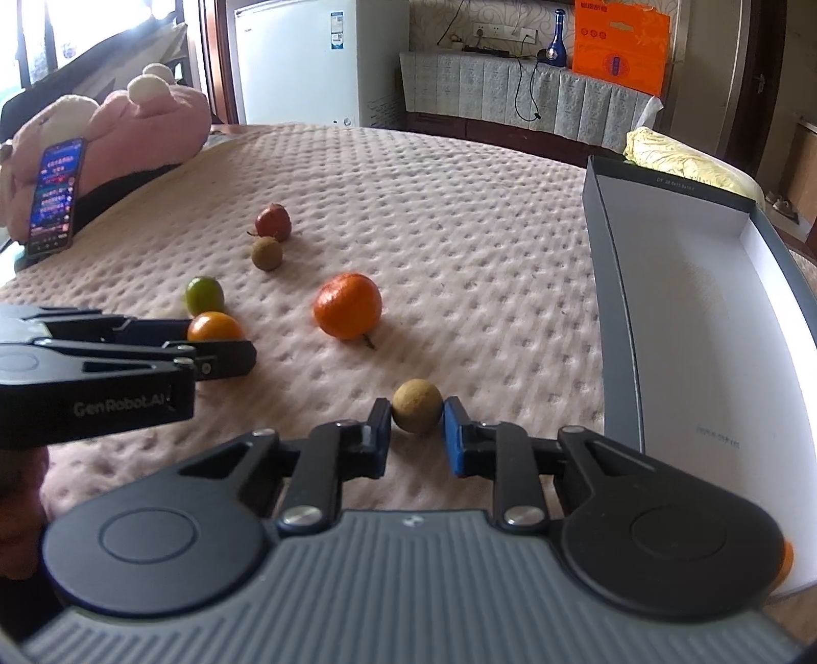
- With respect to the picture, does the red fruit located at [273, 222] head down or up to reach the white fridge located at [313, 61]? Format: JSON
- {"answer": "up"}
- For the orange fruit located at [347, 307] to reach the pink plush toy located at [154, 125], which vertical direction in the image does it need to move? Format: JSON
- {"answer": "up"}
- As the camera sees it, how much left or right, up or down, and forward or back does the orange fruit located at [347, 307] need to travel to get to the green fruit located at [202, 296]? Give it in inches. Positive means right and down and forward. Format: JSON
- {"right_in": -3.9, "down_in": -0.3, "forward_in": 0.6}
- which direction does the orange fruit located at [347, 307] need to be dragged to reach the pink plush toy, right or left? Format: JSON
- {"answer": "left"}
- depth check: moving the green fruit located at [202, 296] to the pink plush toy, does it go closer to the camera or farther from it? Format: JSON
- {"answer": "farther"}
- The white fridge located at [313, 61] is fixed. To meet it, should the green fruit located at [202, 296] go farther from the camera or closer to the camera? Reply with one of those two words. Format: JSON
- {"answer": "farther"}
